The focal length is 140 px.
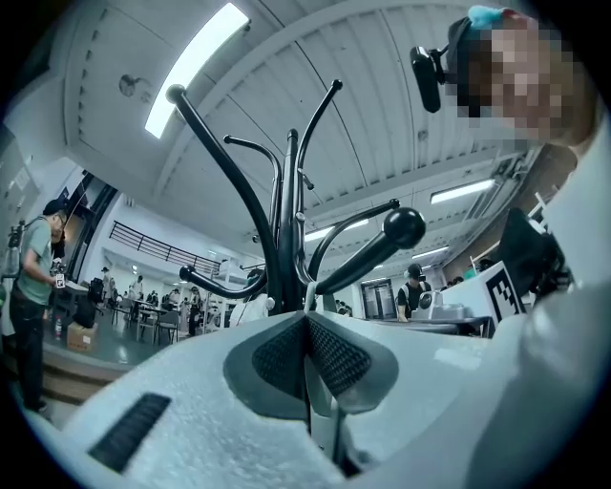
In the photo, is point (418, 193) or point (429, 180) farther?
point (418, 193)

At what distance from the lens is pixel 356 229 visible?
3.034m

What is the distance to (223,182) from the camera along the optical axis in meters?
1.765

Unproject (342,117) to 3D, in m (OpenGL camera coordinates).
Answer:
(0.353, 1.198, -1.121)

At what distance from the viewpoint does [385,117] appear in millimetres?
1070

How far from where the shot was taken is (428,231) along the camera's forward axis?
281.3 cm

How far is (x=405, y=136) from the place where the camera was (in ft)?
3.950

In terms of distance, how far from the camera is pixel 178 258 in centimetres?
503.3

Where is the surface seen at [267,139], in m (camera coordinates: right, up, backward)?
(-0.400, 1.072, -1.310)

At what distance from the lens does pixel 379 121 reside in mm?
1115

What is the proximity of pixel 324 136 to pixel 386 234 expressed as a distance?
65.35 inches

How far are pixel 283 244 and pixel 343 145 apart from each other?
1691 mm

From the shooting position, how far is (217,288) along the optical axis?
0.150 meters

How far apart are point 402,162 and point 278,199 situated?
2.084 m

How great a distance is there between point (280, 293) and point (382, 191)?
2.127 m

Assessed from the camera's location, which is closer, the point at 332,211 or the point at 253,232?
the point at 332,211

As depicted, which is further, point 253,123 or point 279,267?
point 253,123

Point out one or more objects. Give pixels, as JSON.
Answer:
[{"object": "strap", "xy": [309, 297]}]
